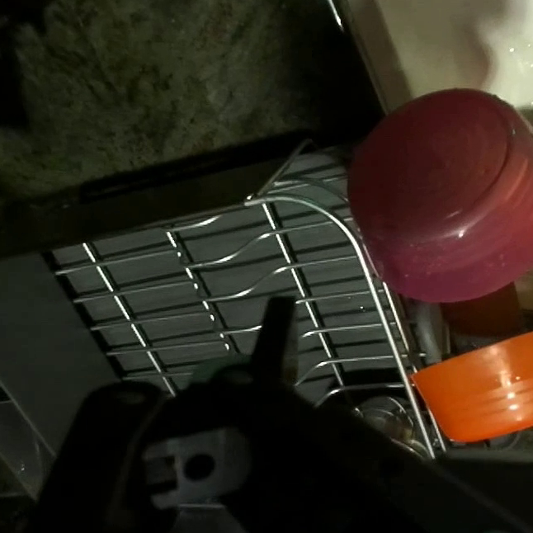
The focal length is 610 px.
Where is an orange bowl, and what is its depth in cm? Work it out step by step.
Position in the image: (520, 383)
Edge pixels: (499, 342), (526, 427)
Size in the image = √((526 − 499)² + (427 − 342)²) = 89 px
Physical size ≈ 5.3 cm
Distance = focal length × physical size ÷ size in the image = 610 × 5.3 ÷ 89 = 36.3 cm
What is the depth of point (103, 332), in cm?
57.4
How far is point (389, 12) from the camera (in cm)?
44.7
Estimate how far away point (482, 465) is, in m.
0.095
